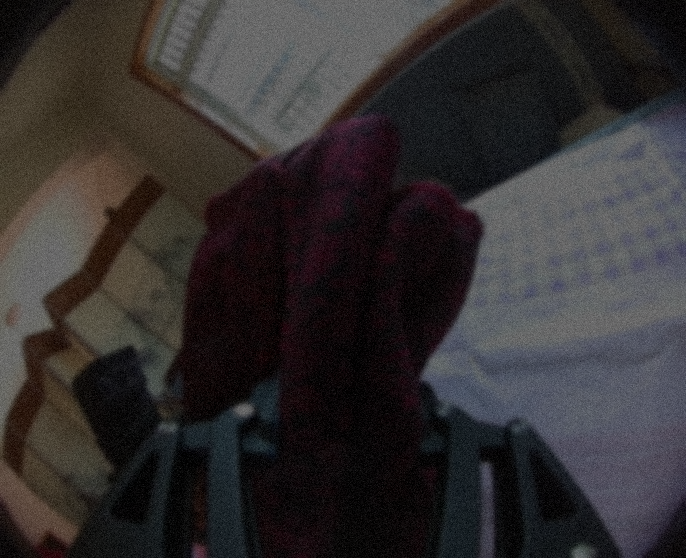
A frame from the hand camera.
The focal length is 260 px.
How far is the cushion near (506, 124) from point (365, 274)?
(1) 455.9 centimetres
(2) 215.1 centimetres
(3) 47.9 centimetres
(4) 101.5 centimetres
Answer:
(4) 101.5 centimetres
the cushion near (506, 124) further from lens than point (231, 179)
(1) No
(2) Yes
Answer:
(1) No
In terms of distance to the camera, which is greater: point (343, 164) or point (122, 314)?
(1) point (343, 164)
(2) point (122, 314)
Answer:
(2) point (122, 314)
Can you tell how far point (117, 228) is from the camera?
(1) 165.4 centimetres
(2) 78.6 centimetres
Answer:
(1) 165.4 centimetres
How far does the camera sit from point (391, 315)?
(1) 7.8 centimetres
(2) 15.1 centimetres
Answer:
(1) 7.8 centimetres
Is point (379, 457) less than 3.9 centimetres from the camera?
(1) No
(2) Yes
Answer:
(1) No
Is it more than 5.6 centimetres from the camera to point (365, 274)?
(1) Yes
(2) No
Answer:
(1) Yes
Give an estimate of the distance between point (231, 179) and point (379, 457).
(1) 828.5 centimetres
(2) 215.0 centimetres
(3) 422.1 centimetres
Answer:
(2) 215.0 centimetres
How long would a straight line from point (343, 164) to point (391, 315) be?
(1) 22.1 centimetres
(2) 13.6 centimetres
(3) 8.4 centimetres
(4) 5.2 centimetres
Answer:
(4) 5.2 centimetres
